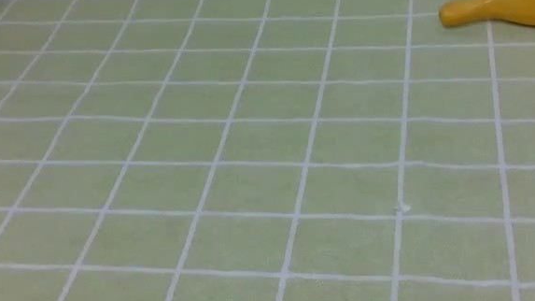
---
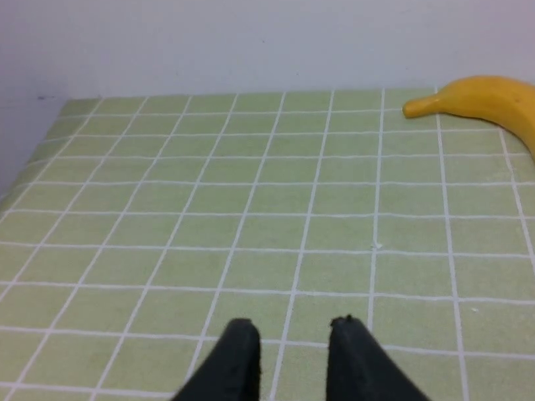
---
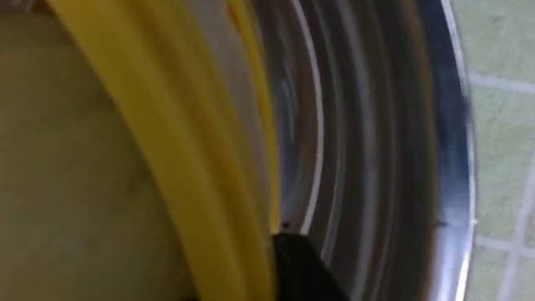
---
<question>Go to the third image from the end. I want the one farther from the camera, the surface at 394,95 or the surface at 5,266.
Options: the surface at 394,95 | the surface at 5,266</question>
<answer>the surface at 394,95</answer>
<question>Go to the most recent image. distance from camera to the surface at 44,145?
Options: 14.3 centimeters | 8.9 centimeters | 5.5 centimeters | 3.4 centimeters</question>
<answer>8.9 centimeters</answer>
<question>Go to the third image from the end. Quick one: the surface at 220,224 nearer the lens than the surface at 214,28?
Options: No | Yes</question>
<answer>Yes</answer>
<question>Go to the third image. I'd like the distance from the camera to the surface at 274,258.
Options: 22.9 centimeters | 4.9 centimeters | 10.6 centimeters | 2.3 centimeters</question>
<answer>10.6 centimeters</answer>
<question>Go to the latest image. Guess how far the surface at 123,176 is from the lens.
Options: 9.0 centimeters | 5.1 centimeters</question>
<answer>9.0 centimeters</answer>
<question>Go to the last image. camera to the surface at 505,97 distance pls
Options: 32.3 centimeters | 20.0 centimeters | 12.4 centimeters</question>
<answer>20.0 centimeters</answer>
